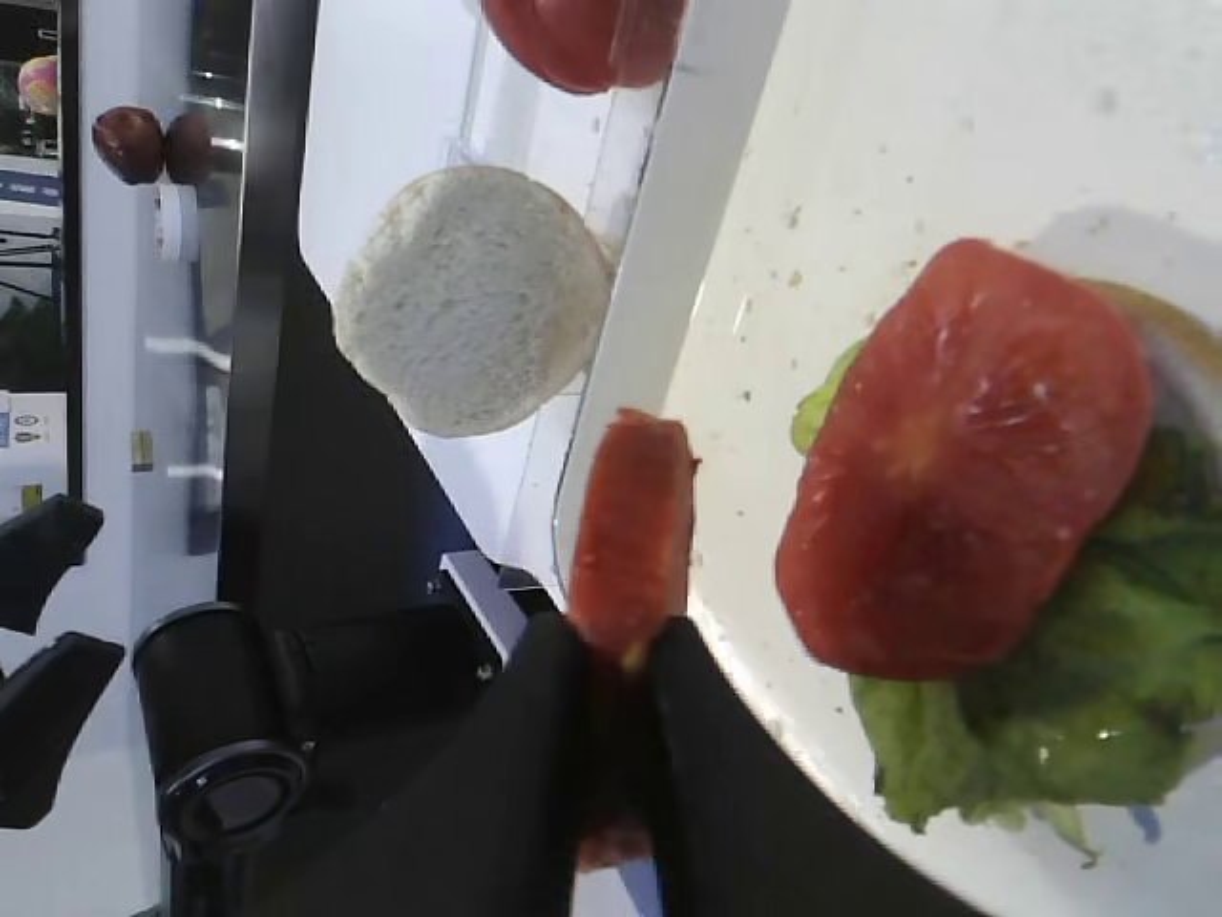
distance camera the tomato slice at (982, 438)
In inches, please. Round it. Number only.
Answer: 6
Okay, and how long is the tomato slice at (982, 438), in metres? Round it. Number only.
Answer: 0.08
